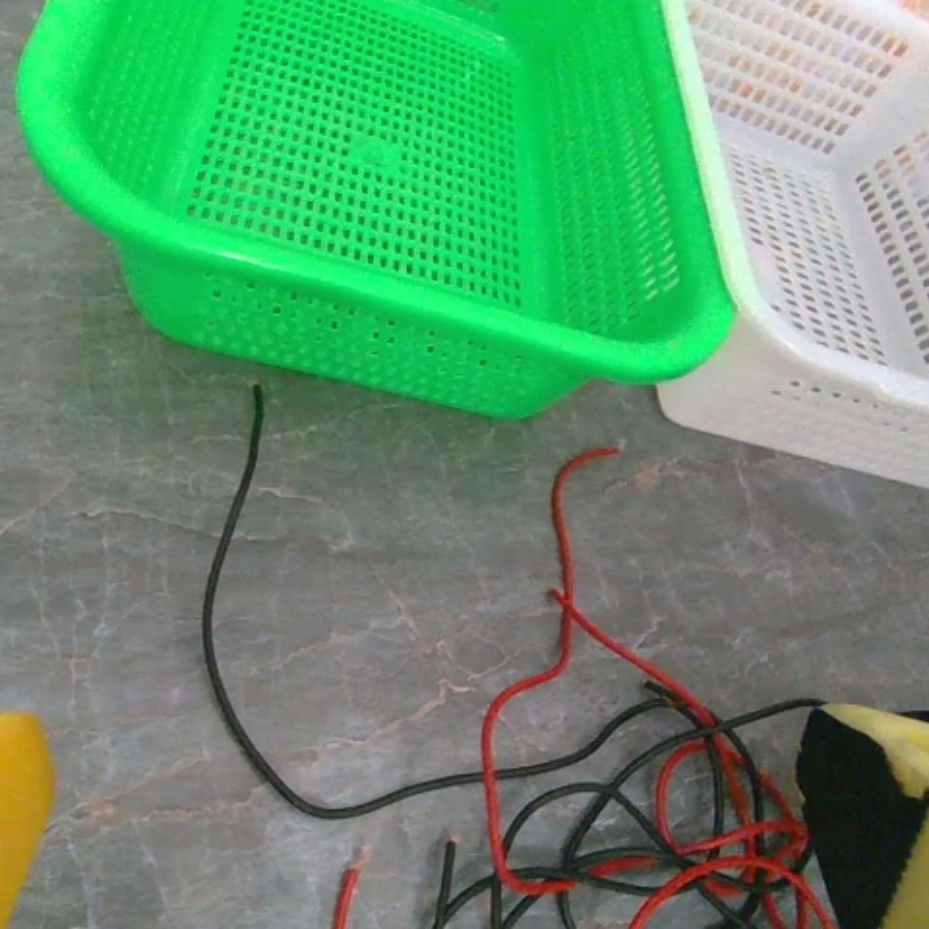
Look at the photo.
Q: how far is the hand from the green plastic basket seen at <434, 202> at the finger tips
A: 355mm.
